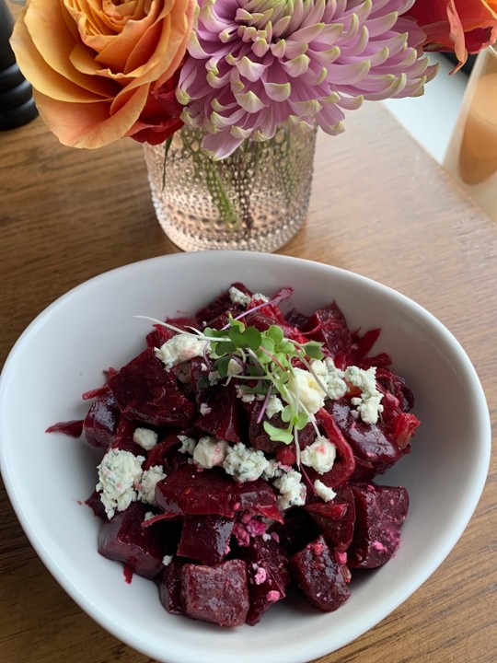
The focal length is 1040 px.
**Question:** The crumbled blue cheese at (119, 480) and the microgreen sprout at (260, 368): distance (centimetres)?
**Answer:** 6.6 cm.

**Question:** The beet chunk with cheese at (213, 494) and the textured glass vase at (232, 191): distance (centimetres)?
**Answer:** 14.6 cm.

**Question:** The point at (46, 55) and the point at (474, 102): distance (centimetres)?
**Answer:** 26.5 cm.

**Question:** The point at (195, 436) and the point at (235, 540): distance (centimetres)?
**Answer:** 4.1 cm.

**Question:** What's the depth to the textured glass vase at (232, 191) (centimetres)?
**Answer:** 45.2 cm.

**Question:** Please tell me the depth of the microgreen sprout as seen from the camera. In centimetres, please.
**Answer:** 37.6 cm.

